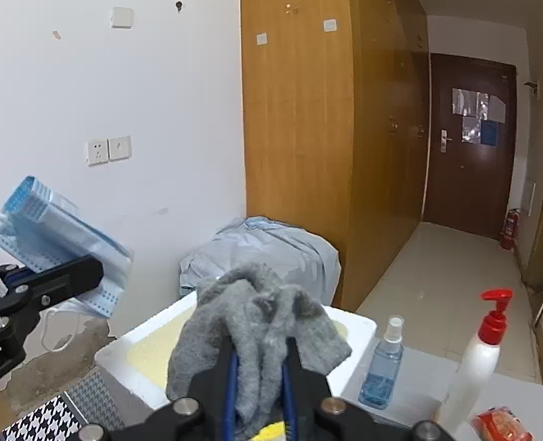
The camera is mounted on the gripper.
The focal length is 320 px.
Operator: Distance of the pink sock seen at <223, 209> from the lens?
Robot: This photo doesn't show any pink sock.
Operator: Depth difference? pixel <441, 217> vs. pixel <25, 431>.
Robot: 3.106 m
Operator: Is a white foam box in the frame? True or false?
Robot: True
